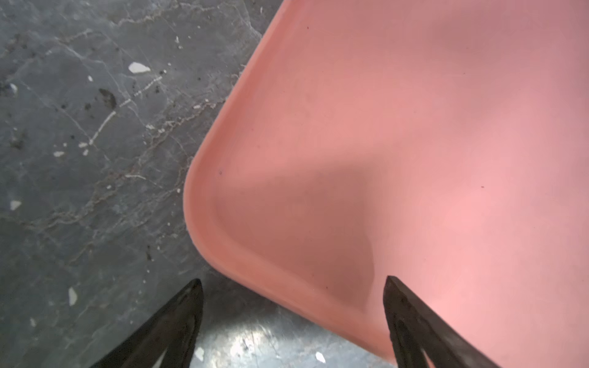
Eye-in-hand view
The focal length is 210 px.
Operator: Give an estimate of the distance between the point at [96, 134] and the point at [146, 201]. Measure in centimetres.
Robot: I get 3.7 cm.
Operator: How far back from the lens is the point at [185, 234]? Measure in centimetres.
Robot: The depth is 9.8 cm.
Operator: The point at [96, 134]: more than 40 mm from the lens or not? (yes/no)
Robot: Yes.
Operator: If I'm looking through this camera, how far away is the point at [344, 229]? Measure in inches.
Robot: Close to 4.2 in.
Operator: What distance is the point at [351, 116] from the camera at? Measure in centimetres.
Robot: 10.9 cm from the camera.
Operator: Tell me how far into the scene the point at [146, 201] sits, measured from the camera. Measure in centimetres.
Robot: Roughly 9.7 cm from the viewpoint.
